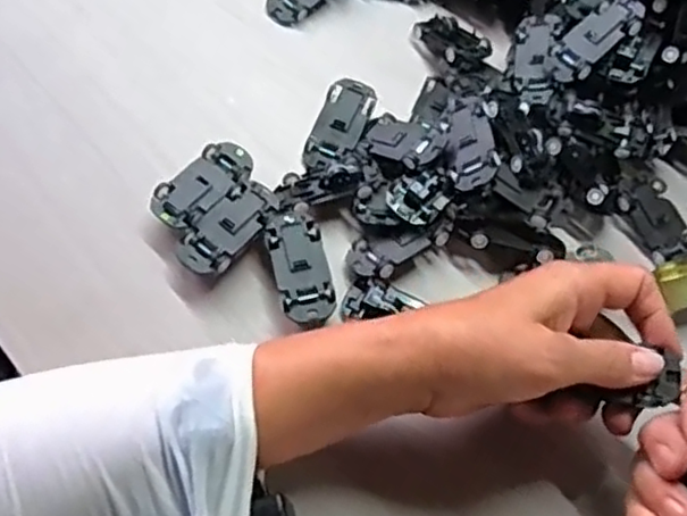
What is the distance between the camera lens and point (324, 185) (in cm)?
42.2

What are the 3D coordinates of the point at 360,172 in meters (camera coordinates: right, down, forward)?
(0.010, -0.050, 0.424)

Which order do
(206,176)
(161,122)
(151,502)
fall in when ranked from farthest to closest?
(161,122)
(206,176)
(151,502)

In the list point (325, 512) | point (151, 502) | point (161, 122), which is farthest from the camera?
point (161, 122)

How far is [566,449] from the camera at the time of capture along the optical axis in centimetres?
38.1

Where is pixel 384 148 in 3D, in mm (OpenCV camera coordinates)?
(24, -65, 434)

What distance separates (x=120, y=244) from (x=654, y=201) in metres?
0.318

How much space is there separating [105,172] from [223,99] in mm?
87

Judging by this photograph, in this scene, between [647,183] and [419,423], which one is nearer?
[419,423]

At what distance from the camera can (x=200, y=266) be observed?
1.281ft

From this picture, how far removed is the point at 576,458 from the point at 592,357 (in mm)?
90

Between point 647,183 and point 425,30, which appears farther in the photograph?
point 425,30

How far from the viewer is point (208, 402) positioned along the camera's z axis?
306 mm

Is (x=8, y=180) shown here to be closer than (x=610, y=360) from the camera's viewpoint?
No

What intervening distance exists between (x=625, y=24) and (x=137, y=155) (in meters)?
0.304

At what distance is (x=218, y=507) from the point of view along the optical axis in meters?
0.305

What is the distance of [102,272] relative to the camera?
411 mm

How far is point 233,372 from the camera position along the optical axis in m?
0.316

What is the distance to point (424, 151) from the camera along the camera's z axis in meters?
0.418

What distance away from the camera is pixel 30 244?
409 mm

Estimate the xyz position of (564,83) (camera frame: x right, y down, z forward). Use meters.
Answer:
(0.135, -0.107, 0.445)

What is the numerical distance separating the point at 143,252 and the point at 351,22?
220 millimetres

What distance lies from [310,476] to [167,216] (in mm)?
160
